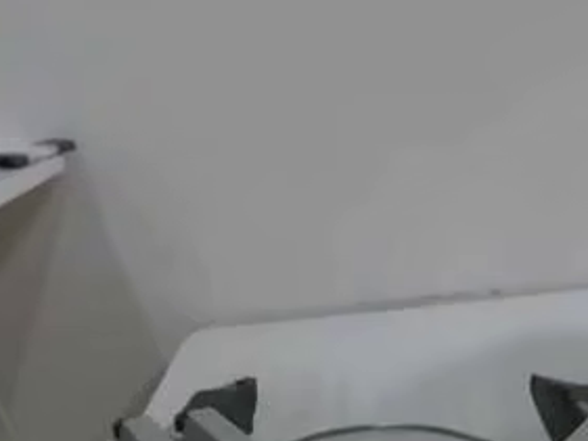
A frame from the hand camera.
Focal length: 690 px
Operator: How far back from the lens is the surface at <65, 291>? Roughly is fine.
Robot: That's 32 in.
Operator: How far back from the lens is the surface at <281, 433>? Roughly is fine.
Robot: That's 22 in.
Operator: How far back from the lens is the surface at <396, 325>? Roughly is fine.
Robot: That's 27 in.
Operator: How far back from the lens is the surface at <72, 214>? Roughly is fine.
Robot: That's 30 in.
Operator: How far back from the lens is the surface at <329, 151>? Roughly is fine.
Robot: That's 28 in.
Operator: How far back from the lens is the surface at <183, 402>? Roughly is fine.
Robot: That's 25 in.
